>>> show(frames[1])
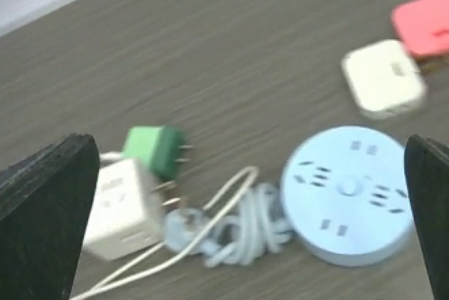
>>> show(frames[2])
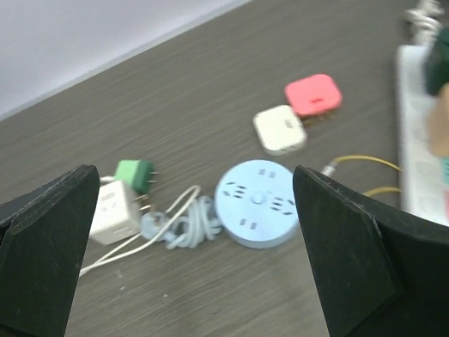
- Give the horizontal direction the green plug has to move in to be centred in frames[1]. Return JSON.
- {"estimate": "right"}
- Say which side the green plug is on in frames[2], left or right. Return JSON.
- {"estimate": "left"}
